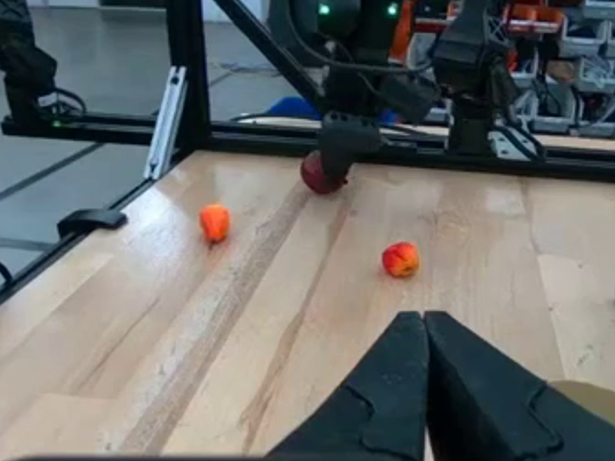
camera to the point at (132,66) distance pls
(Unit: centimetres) Looks like 397.7 centimetres.
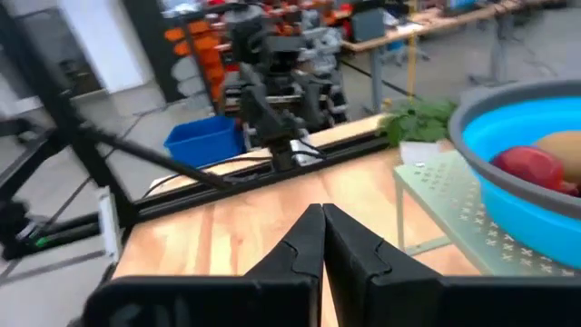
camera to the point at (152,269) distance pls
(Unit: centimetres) Looks like 51.2 centimetres.
